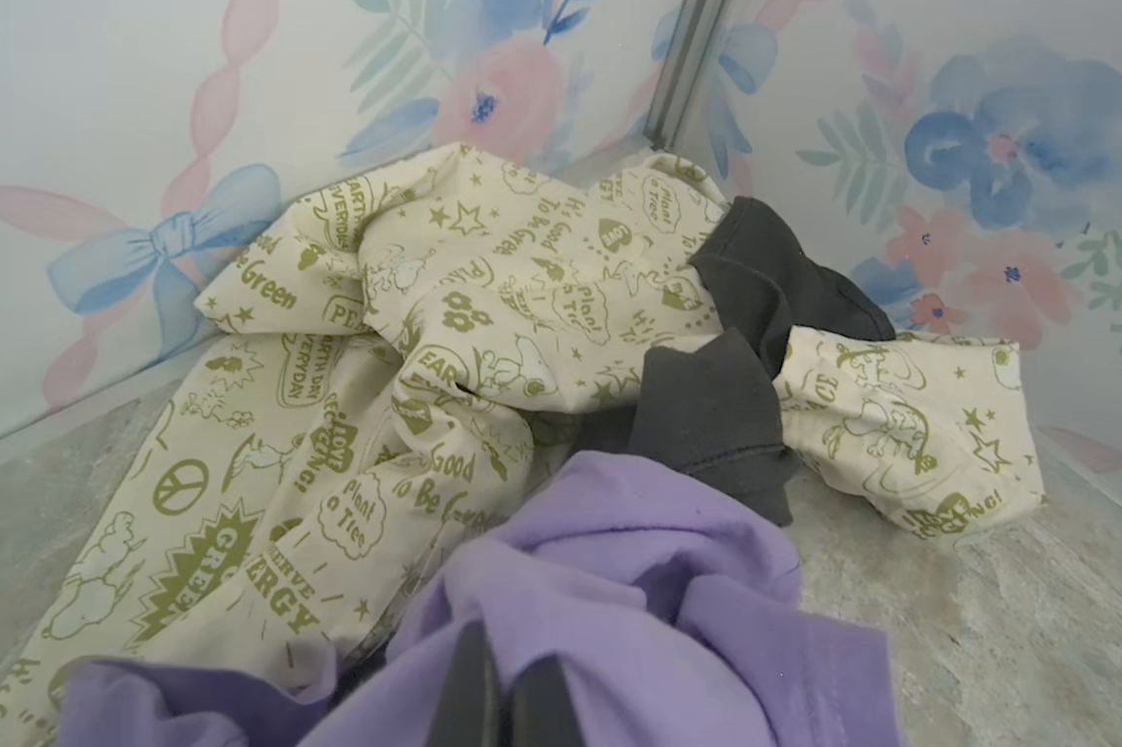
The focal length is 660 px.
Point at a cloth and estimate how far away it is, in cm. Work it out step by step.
Pixel: (905, 416)
Edges: (904, 527), (916, 339)
Size in the image = √((916 − 904)² + (527 − 339)²) = 188 px
Real size ≈ 10.7 cm
Depth = focal length × real size / size in the image = 660 × 10.7 / 188 = 37.6 cm
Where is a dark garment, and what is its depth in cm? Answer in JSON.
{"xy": [767, 285], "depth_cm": 39.9}
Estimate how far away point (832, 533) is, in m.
0.43
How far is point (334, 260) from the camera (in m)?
0.43
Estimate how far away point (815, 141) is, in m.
0.63
